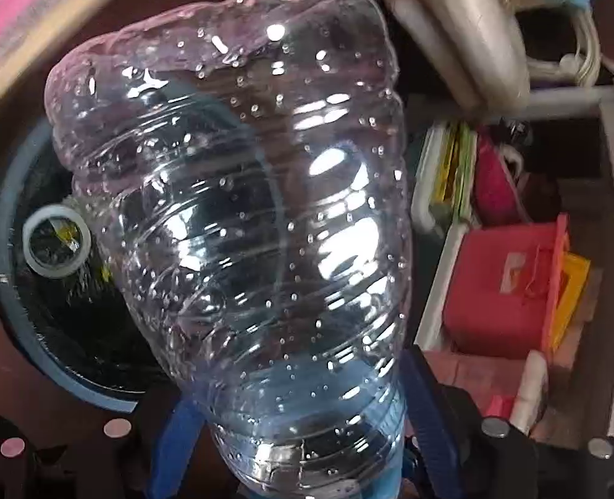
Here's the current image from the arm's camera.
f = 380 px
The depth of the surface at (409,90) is 99.9 cm.
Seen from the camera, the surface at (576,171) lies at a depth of 85.9 cm.
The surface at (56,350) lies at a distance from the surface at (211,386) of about 21.5 cm.
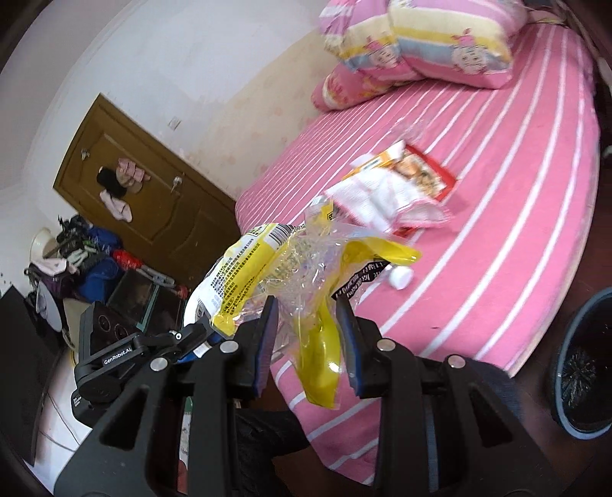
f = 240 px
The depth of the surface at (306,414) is 30.2 cm.
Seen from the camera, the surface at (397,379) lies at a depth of 6.1 cm.
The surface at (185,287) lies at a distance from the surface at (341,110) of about 182.3 cm.
